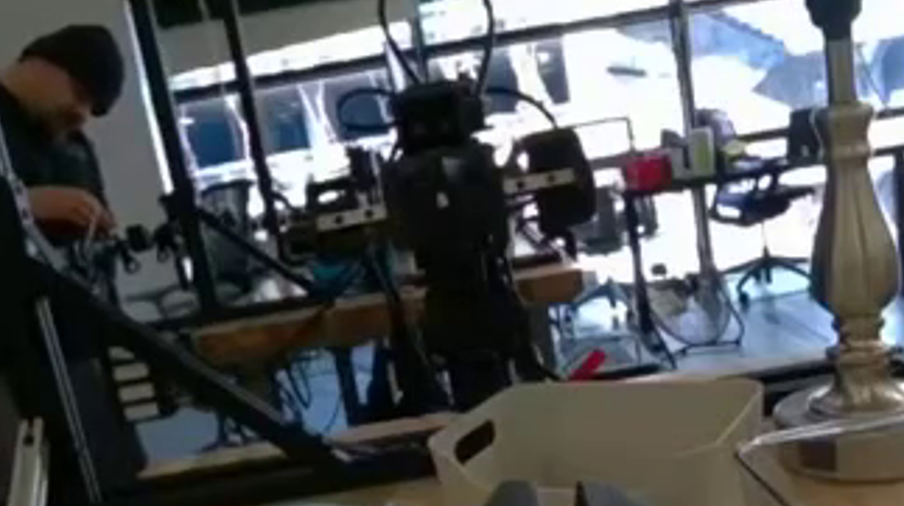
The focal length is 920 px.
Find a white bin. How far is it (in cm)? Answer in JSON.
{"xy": [664, 465], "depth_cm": 51.9}
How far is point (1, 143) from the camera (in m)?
0.721
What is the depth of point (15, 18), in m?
3.978
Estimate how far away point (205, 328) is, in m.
1.869
